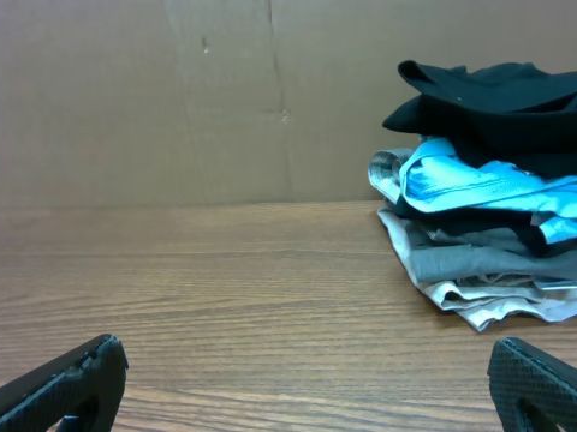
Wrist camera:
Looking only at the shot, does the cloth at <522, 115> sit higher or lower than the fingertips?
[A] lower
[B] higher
[B] higher
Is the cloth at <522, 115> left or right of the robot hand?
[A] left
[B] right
[B] right
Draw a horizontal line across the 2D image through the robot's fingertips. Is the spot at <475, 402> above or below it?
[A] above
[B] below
[B] below
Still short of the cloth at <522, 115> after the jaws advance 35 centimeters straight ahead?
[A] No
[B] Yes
[A] No
